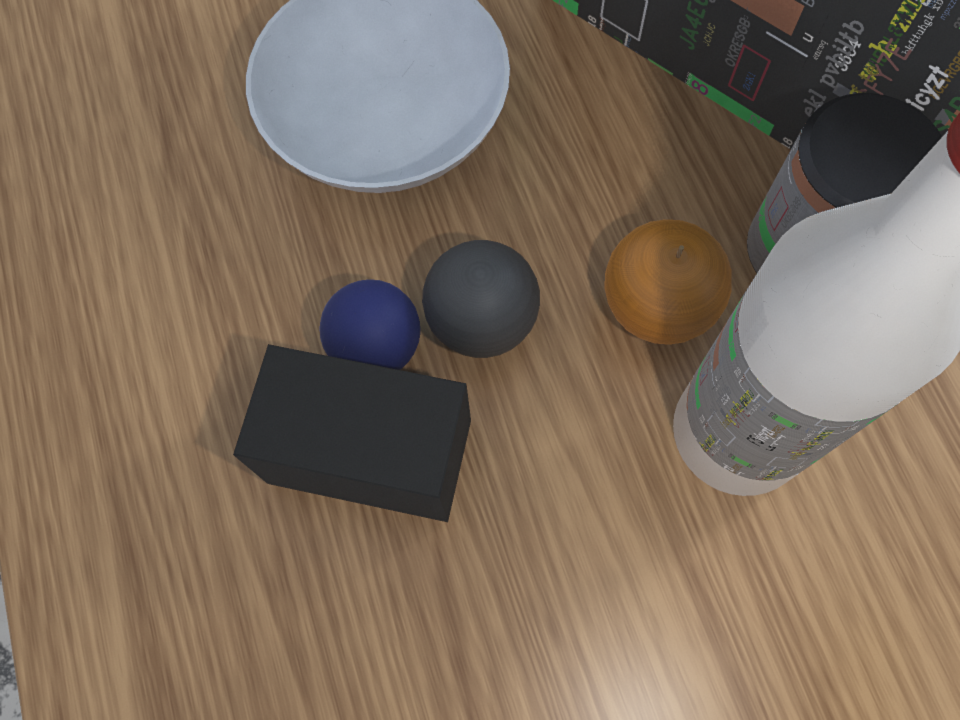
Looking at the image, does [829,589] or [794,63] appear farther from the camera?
[794,63]

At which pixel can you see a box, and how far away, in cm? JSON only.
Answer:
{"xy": [356, 432], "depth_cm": 43.9}

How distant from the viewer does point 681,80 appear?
0.587 m

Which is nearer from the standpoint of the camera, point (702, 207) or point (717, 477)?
point (717, 477)

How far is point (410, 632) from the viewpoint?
1.553ft

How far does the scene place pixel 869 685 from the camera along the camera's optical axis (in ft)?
1.504

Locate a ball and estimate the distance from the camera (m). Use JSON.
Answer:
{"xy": [481, 298], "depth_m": 0.469}

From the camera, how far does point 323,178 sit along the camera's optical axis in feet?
1.683

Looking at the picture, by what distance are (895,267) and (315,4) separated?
42.1cm

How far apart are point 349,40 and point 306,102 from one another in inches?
2.06

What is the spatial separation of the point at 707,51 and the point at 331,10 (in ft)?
0.791

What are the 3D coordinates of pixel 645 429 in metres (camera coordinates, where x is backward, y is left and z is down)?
(-0.508, -0.095, 0.040)

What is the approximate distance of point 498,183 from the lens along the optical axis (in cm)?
56.6

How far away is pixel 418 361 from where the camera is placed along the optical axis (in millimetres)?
526

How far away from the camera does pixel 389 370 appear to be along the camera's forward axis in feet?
1.476

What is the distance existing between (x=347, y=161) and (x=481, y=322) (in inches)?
6.59

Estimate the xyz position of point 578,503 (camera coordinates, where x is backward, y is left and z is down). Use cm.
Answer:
(-49.5, -5.5, 8.0)

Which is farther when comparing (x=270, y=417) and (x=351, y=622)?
(x=351, y=622)

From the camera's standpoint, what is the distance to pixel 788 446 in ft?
1.292
